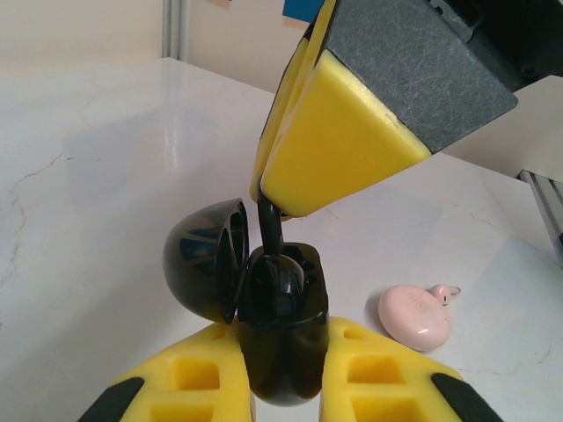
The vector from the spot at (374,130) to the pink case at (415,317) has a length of one hundred eighty-four millimetres.
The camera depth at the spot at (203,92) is five hundred seventy-seven millimetres.
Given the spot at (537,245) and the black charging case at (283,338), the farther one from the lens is the spot at (537,245).
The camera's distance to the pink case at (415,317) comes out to two hundred twenty-seven millimetres.
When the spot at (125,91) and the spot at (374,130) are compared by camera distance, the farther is the spot at (125,91).
